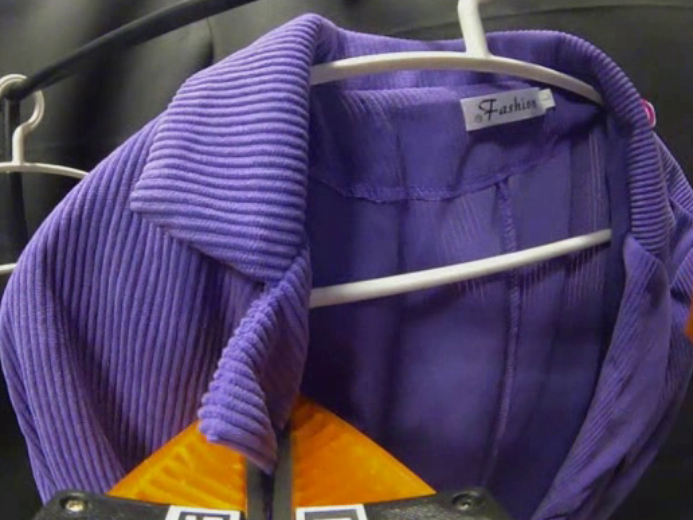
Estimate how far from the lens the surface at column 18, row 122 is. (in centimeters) 27.3 centimeters
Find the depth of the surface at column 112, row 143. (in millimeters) 470 millimeters
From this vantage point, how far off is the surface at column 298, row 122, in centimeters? 10.5 centimeters
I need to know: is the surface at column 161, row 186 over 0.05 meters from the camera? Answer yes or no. yes
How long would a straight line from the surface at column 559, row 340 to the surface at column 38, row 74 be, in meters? 0.402 meters
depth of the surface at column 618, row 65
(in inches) 14.5 inches
